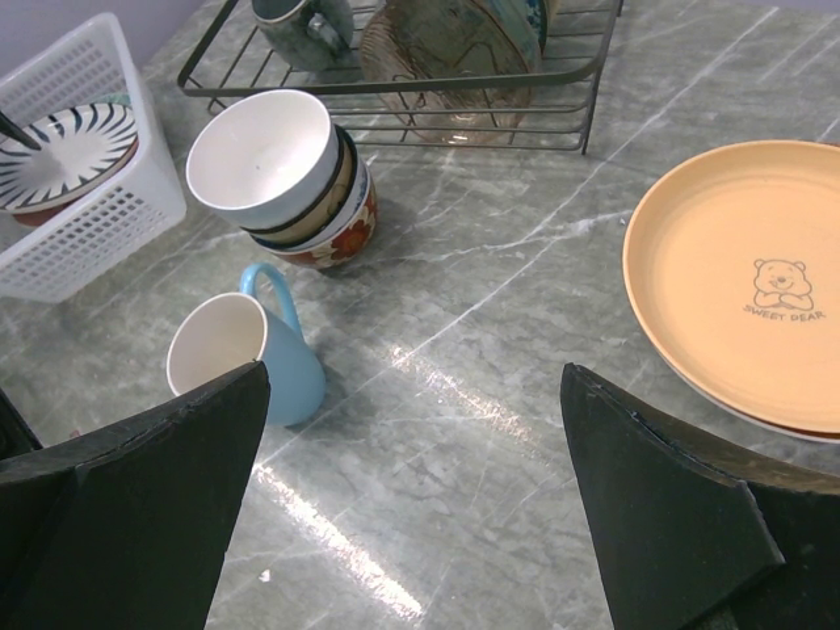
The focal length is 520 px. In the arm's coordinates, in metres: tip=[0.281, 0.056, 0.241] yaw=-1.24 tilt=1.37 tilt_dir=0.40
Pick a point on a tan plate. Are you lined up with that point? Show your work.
Tan plate: at (733, 236)
Going straight down, the gripper lands at: (534, 495)
Error right in the image ≈ 0.152 m
Error up in the image ≈ 0.157 m
Image right, in the arm's axes = (cos(yaw), sin(yaw)) = (cos(-1.24), sin(-1.24)) = (0.325, -0.946)
Image up, in the arm's axes = (-sin(yaw), cos(yaw)) = (0.946, 0.325)
Move = error right × image right + error up × image up = 0.152 × (0.325, -0.946) + 0.157 × (0.946, 0.325) = (0.198, -0.093) m
New position = tip + move = (0.281, 0.056) + (0.198, -0.093) = (0.479, -0.037) m
Length of the move = √(0.198² + (-0.093)²) = 0.219 m
Lined up (within 0.02 m)? 0.219 ≥ 0.02, so no
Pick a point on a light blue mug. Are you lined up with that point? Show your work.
Light blue mug: at (229, 334)
Going straight down, the gripper lands at: (534, 495)
Error right in the image ≈ -0.207 m
Error up in the image ≈ 0.114 m
Image right, in the arm's axes = (cos(yaw), sin(yaw)) = (cos(-1.24), sin(-1.24)) = (0.325, -0.946)
Image up, in the arm's axes = (-sin(yaw), cos(yaw)) = (0.946, 0.325)
Move = error right × image right + error up × image up = -0.207 × (0.325, -0.946) + 0.114 × (0.946, 0.325) = (0.041, 0.233) m
New position = tip + move = (0.281, 0.056) + (0.041, 0.233) = (0.322, 0.289) m
Length of the move = √(0.041² + 0.233²) = 0.237 m
Lined up (within 0.02 m)? 0.237 ≥ 0.02, so no
